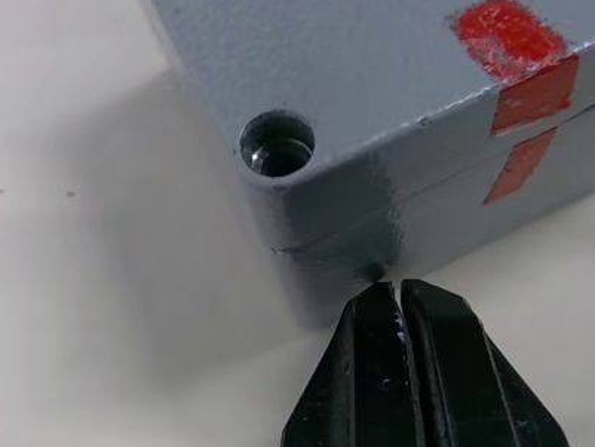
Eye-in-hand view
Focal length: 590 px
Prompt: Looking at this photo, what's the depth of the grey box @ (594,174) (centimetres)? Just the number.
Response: 9.8

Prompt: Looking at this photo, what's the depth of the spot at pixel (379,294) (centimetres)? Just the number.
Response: 8.8

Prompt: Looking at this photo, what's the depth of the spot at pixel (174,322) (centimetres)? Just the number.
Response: 11.4

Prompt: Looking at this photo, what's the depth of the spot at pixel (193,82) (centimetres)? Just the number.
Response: 6.6

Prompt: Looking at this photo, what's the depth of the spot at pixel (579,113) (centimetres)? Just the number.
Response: 7.7

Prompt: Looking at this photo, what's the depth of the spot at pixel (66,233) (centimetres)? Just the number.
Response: 12.5

